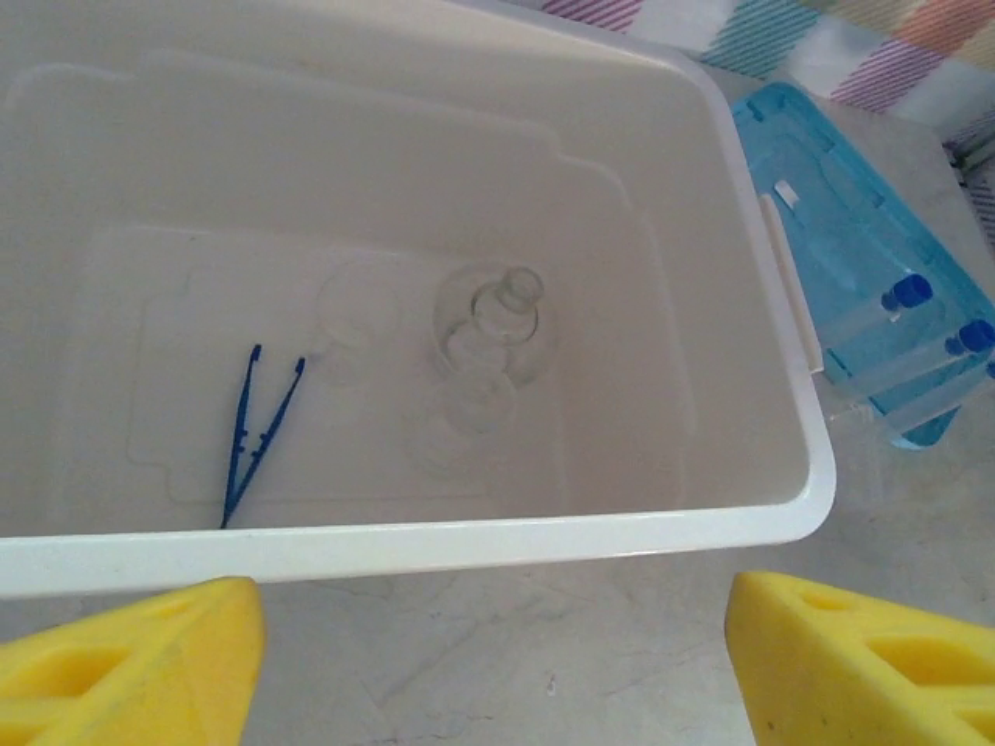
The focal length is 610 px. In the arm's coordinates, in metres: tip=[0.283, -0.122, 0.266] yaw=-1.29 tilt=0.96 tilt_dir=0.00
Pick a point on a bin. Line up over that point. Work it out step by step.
Bin: at (467, 541)
Going straight down, the gripper lands at: (307, 648)
Gap right in the picture ≈ 0.021 m
Gap up in the picture ≈ 0.024 m
Picture right, in the arm's axes = (cos(yaw), sin(yaw)) = (cos(-1.29), sin(-1.29)) = (0.277, -0.961)
Picture up, in the arm's axes = (-sin(yaw), cos(yaw)) = (0.961, 0.277)
Move = gap right × picture right + gap up × picture up = 0.021 × (0.277, -0.961) + 0.024 × (0.961, 0.277) = (0.029, -0.014) m
New position = tip + move = (0.283, -0.122) + (0.029, -0.014) = (0.312, -0.136) m
Length of the move = √(0.029² + (-0.014)²) = 0.032 m
Lined up before the move (within 0.02 m)? 0.032 ≥ 0.02, so no
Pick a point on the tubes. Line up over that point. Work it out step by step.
Tubes: at (921, 361)
Going straight down, the gripper lands at: (307, 648)
Gap right in the picture ≈ 0.306 m
Gap up in the picture ≈ 0.147 m
Picture right, in the arm's axes = (cos(yaw), sin(yaw)) = (cos(-1.29), sin(-1.29)) = (0.277, -0.961)
Picture up, in the arm's axes = (-sin(yaw), cos(yaw)) = (0.961, 0.277)
Move = gap right × picture right + gap up × picture up = 0.306 × (0.277, -0.961) + 0.147 × (0.961, 0.277) = (0.226, -0.253) m
New position = tip + move = (0.283, -0.122) + (0.226, -0.253) = (0.509, -0.375) m
Length of the move = √(0.226² + (-0.253)²) = 0.339 m
Lined up before the move (within 0.02 m)? 0.339 ≥ 0.02, so no
